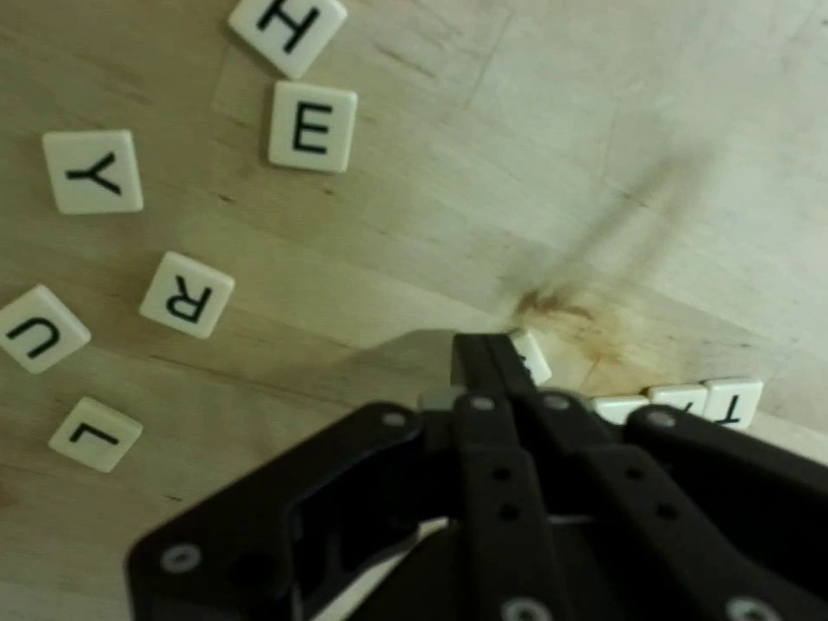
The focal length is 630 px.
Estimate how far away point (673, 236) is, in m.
0.18
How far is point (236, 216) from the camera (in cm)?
15.8
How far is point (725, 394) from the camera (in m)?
0.20
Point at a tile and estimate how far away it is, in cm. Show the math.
Pixel: (35, 329)
Endpoints: (10, 304), (64, 357)
Span in pixels = √((64 - 10)² + (357 - 304)²) = 76 px
Real span ≈ 1.8 cm
Distance from the camera = focal length × real span / span in pixels = 630 × 1.8 / 76 = 14.9 cm
